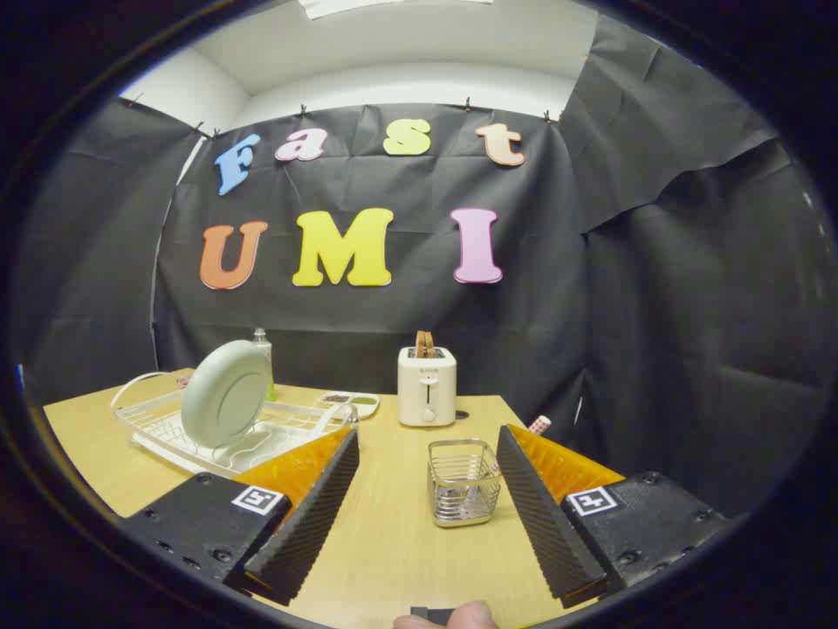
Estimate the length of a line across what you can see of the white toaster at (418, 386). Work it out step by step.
Actual size ≈ 11.7 cm
Edges: (398, 386), (456, 386)
Size in pixels = 456 - 398 = 58 px
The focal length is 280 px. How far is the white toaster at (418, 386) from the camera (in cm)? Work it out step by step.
Depth = focal length * actual size / size in pixels = 280 * 11.7 / 58 = 56.5 cm
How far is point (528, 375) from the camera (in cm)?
94.5
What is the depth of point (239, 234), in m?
0.852
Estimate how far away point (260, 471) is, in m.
0.082
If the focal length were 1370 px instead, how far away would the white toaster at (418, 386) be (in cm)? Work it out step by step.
Depth = focal length * actual size / size in pixels = 1370 * 11.7 / 58 = 276.4 cm
